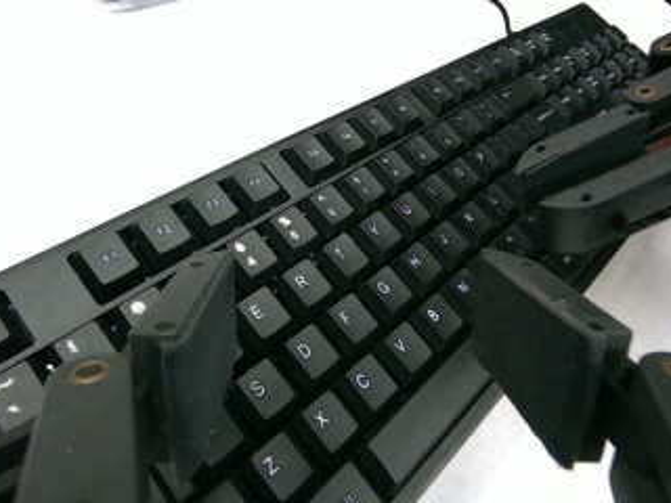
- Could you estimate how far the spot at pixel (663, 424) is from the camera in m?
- From the lens, the spot at pixel (663, 424) is about 0.057 m away.
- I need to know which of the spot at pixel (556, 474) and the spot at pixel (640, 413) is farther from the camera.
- Ranking the spot at pixel (556, 474) and the spot at pixel (640, 413) by depth, the farther comes out as the spot at pixel (556, 474).
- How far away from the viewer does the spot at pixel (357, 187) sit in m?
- From the viewpoint of this photo, the spot at pixel (357, 187) is 0.180 m away.
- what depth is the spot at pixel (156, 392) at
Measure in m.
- The depth of the spot at pixel (156, 392) is 0.069 m.
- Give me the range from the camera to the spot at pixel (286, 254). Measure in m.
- The spot at pixel (286, 254) is at a depth of 0.159 m.
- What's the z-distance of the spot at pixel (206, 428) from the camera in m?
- Along the camera's viewing axis, the spot at pixel (206, 428) is 0.082 m out.
